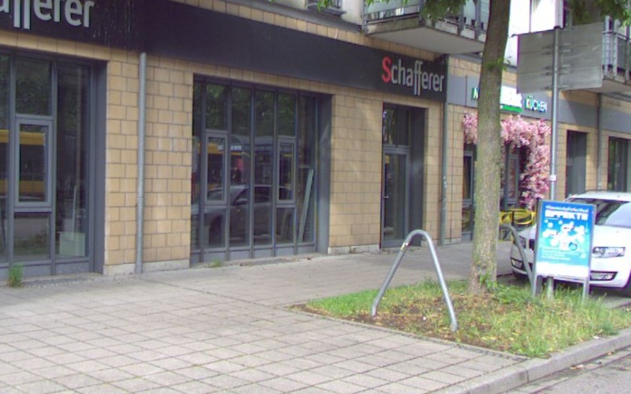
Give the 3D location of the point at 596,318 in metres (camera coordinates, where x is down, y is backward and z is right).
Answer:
(1.24, -8.52, 2.89)

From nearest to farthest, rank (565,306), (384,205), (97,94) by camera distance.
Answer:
(565,306)
(97,94)
(384,205)

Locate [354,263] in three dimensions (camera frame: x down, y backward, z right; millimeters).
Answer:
(1085, -12818, 624)

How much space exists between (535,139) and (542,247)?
12222 mm

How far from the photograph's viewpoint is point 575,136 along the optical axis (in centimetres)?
2464

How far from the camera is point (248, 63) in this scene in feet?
39.5

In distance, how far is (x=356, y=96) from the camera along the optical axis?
14647 mm

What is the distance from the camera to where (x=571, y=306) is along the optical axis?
9.09 metres

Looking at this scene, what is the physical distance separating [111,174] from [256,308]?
330 centimetres

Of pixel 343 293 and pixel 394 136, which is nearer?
pixel 343 293

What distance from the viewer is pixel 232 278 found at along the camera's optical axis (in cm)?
1027

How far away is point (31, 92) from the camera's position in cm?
1806

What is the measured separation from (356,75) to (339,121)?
970 mm

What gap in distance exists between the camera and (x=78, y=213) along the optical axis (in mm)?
10366

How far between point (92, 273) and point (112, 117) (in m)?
2.18

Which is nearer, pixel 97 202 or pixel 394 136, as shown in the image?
pixel 97 202

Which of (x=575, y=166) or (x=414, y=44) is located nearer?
(x=414, y=44)

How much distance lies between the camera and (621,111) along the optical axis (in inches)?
1029

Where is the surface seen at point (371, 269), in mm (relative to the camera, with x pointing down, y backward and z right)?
(1120, -12104, 843)

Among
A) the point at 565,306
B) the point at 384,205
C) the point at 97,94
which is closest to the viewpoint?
the point at 565,306

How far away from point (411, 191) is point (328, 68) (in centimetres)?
445

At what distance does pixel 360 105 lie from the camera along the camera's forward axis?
14.8 metres

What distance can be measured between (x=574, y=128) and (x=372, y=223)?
11475 mm
